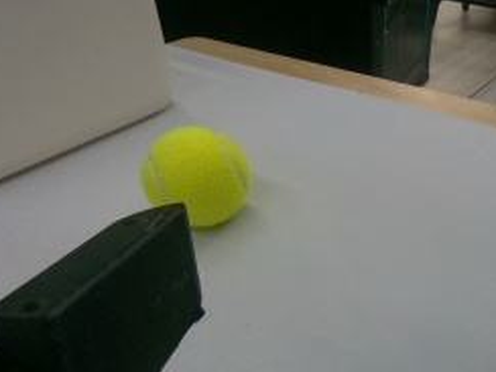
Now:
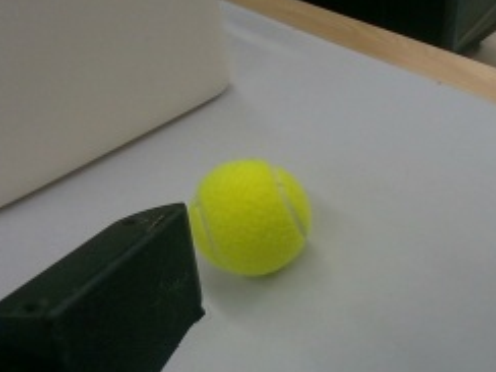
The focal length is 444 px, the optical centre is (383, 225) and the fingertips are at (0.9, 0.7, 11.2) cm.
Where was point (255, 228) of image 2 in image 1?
[201, 173]
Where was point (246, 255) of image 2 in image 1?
[195, 196]
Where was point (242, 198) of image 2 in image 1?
[190, 148]
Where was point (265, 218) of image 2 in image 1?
[210, 164]
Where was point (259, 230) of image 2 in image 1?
[205, 175]
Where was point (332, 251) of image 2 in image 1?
[273, 212]
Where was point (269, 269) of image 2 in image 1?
[214, 220]
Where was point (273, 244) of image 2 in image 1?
[218, 189]
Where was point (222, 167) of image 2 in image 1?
[171, 131]
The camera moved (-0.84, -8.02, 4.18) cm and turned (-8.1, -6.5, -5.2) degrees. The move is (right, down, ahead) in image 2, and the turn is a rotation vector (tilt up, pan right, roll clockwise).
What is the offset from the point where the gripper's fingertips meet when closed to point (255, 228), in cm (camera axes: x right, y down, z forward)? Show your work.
Same point in image 1: (201, 173)
Lens distortion: small
Without the rotation = (201, 173) rotated by (8.1, 6.5, 5.2) degrees = (261, 97)
Disparity in y = 97 − 228 = -131 px
Pixels from centre = 97 − 225 = -128 px
Depth = (focal length × move down − pixels from centre × move ahead) / disparity = (444 × (-8.02) − (-128) × 4.18) / (-131) = (-3560.88 − (-535.04)) / (-131) = -3025.84 / (-131) = 23.1 cm
Right of the camera = (x − centre x) × depth / focal length = (255 − 383) × 23.1 / 444 = -6.7 cm
Down from the camera = (y − centre y) × depth / focal length = (228 − 225) × 23.1 / 444 = 0.2 cm
Offset = (right, down, depth) − fingertips = (-6.7, 0.2, 23.1) − (0.9, 0.7, 11.2) = (-7.6, -0.5, 11.9) cm
Between the fingers? no
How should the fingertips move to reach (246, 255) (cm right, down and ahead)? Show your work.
Same point in image 1: (195, 196)
Lens distortion: small
Without the rotation = (195, 196) rotated by (8.1, 6.5, 5.2) degrees = (255, 120)
Disparity in y = 120 − 255 = -135 px
Pixels from centre = 120 − 225 = -105 px
Depth = (focal length × move down − pixels from centre × move ahead) / disparity = (444 × (-8.02) − (-105) × 4.18) / (-135) = (-3560.88 − (-438.9)) / (-135) = -3121.98 / (-135) = 23.1 cm
Right of the camera = (x − centre x) × depth / focal length = (246 − 383) × 23.1 / 444 = -7.1 cm
Down from the camera = (y − centre y) × depth / focal length = (255 − 225) × 23.1 / 444 = 1.6 cm
Offset = (right, down, depth) − fingertips = (-7.1, 1.6, 23.1) − (0.9, 0.7, 11.2) = (-8.0, 0.9, 11.9) cm
Between the fingers? no
